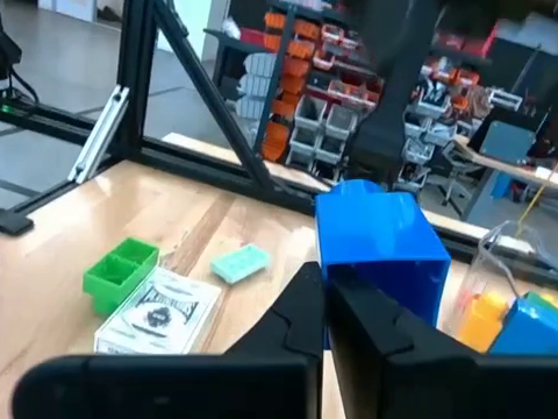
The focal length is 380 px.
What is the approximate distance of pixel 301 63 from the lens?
225.8cm

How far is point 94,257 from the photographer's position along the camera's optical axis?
1.181 ft

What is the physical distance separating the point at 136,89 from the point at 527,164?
7.086 feet

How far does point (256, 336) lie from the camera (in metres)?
0.063

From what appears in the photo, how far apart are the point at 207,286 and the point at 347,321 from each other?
10.80 inches

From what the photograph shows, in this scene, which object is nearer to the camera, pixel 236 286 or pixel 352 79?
pixel 236 286

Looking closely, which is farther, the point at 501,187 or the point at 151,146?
the point at 501,187

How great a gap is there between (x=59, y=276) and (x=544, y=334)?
45.1cm

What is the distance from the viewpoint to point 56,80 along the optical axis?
10.458 feet

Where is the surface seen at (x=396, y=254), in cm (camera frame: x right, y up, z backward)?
(3.0, -1.1, -9.5)

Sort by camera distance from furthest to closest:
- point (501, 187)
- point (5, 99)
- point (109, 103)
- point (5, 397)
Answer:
point (501, 187) > point (5, 99) > point (109, 103) > point (5, 397)

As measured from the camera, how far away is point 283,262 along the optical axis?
1.443 ft

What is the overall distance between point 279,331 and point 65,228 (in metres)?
0.392

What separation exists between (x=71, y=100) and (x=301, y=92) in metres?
1.860

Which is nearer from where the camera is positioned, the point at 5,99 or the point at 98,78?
the point at 5,99

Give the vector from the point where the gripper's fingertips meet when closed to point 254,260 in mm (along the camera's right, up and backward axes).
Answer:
(-39, -36, -299)

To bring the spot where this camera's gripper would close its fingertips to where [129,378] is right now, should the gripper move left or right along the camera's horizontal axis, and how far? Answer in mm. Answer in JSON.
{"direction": "left", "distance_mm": 26}

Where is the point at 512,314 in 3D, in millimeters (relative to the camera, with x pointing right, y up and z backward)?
(227, -103, -358)

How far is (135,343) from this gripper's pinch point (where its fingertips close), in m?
0.206

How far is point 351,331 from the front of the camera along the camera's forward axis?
0.241 ft

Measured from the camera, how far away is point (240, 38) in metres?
3.363

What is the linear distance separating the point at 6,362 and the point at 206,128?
3.142 metres

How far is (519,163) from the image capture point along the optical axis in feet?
6.460

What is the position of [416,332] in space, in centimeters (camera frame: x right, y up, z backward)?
(2.3, -2.1, -6.3)

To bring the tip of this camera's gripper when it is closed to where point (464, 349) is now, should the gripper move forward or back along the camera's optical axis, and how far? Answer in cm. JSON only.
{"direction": "back", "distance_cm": 5.1}

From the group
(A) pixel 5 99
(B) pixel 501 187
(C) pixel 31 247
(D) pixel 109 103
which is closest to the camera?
(C) pixel 31 247

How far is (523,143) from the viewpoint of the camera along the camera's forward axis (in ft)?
6.318
